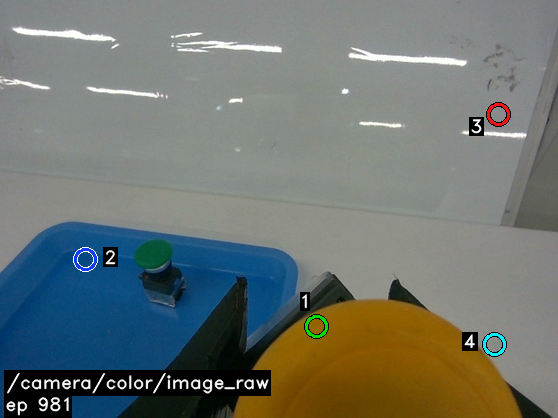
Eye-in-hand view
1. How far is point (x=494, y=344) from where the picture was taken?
37.9 cm
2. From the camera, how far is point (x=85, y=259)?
44.9 cm
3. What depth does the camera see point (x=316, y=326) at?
7.0 cm
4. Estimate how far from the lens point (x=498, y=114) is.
48.9 cm
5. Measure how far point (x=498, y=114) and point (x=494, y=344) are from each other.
31.1 cm
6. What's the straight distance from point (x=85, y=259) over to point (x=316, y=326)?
46.0 cm
